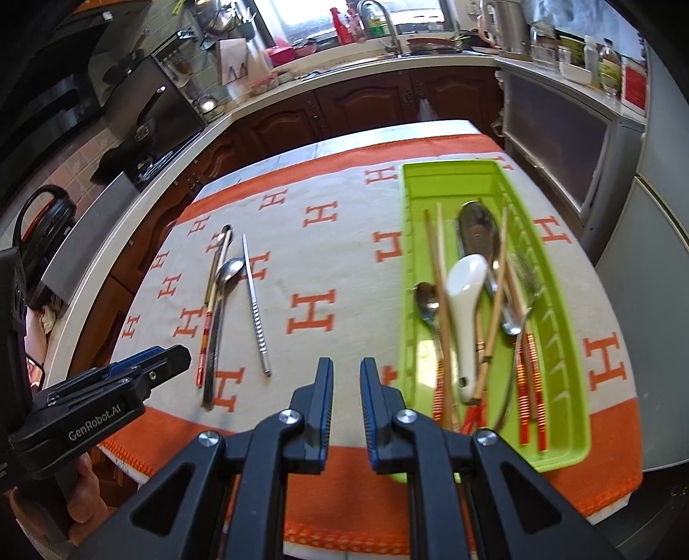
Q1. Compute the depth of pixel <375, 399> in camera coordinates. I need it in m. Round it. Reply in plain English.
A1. Roughly 0.09 m.

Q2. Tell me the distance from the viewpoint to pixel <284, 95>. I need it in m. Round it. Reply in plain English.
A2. Maybe 0.76 m.

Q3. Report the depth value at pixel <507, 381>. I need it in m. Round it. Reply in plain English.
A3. Somewhere near 0.15 m.

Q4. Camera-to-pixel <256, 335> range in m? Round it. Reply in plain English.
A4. 0.25 m or so.

